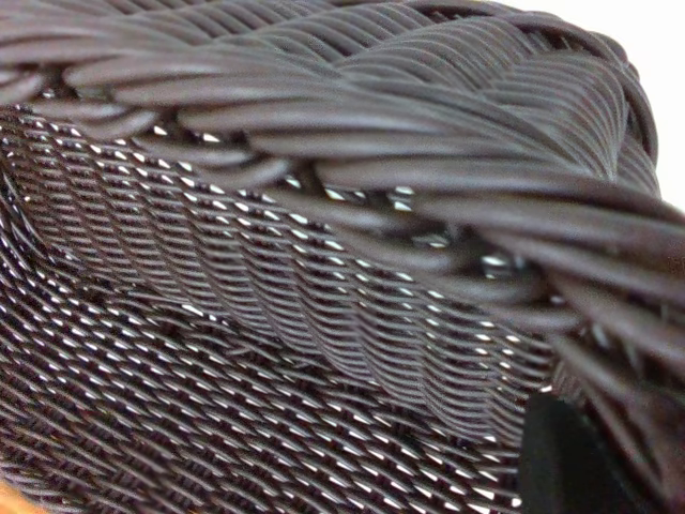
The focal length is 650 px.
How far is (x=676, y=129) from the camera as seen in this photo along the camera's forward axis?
10.82 inches
